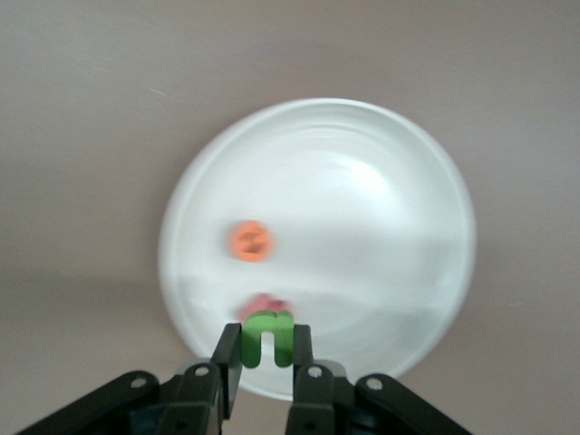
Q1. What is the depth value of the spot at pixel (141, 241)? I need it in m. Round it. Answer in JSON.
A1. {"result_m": 0.23}

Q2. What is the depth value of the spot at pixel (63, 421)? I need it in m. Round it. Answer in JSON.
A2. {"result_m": 0.09}

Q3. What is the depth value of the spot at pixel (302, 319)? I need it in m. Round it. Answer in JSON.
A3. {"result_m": 0.25}

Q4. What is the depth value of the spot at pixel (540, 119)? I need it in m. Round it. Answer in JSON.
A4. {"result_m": 0.26}

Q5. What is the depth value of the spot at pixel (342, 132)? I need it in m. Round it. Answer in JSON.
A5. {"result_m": 0.22}

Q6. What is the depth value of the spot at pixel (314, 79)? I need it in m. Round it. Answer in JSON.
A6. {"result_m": 0.23}

